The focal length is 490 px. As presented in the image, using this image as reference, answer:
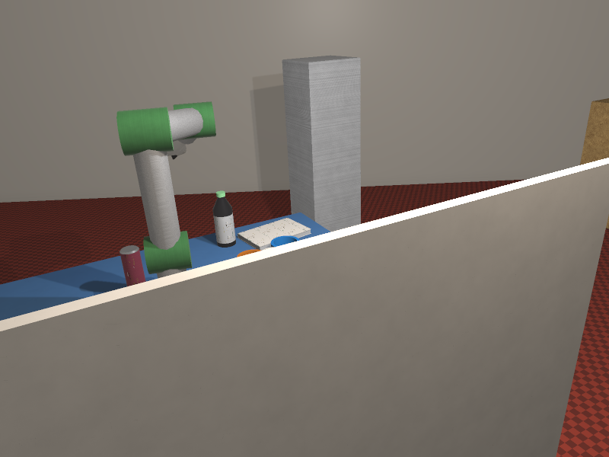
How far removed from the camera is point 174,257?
1.217 metres

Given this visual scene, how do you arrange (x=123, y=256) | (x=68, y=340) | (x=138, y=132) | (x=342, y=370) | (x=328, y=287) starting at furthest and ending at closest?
(x=123, y=256) > (x=138, y=132) > (x=342, y=370) > (x=328, y=287) > (x=68, y=340)

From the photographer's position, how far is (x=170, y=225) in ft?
3.905

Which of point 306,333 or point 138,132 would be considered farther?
point 138,132

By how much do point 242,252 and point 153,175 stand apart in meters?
0.518

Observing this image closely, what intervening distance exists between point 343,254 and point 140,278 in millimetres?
966

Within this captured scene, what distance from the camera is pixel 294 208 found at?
2771mm

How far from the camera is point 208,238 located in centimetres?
174.9

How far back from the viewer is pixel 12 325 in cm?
43.6

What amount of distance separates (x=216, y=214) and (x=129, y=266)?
36.0 centimetres

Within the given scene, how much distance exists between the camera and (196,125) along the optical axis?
131.5 centimetres

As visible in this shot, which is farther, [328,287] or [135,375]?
[328,287]

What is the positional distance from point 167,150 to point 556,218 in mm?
807

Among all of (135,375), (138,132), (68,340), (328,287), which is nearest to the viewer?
(68,340)

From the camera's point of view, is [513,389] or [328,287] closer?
[328,287]

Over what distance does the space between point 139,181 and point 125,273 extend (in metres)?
0.362

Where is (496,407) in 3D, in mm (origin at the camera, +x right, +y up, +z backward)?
(349, -324, -882)

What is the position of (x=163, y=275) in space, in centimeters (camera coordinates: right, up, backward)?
(-36.2, -12.0, -124.6)

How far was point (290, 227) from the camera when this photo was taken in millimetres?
1759

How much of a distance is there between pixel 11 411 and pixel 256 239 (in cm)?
123.1

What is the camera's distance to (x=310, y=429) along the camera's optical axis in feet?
2.177

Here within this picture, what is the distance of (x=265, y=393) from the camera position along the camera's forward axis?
0.602 m

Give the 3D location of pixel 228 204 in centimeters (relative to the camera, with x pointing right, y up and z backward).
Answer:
(-25.5, 8.1, -163.4)
